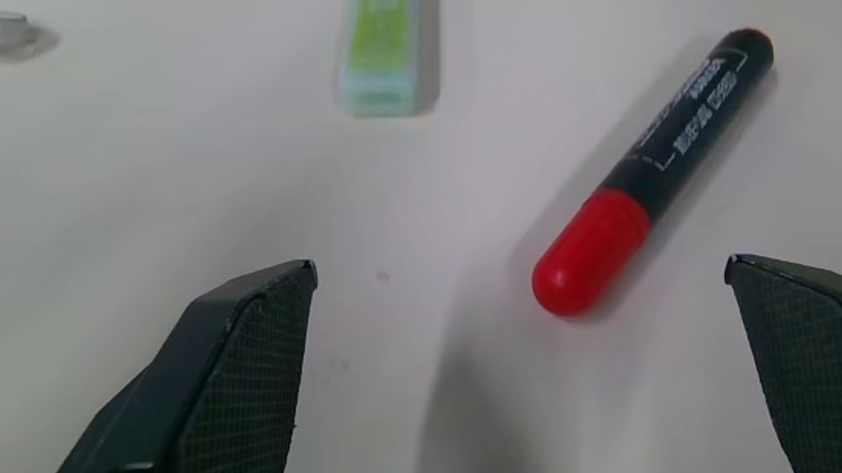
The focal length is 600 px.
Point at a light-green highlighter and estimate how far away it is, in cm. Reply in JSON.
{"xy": [379, 67], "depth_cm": 19.2}
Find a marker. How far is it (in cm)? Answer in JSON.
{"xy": [610, 228], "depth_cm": 15.0}
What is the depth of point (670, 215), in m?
0.163
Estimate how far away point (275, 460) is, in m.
0.079
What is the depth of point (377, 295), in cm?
14.9
